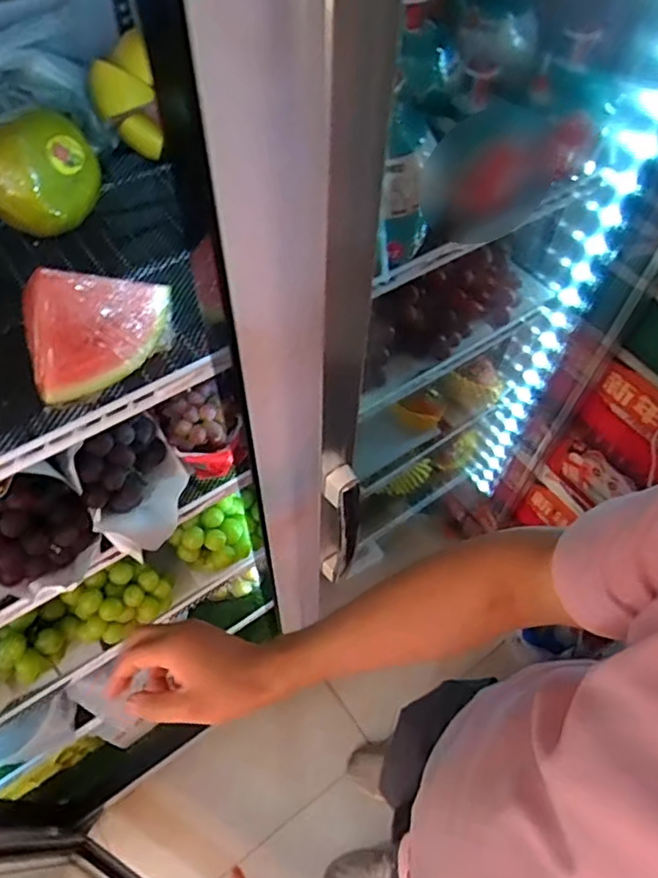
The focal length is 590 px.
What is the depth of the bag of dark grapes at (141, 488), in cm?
64.2
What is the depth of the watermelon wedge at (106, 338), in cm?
48.9
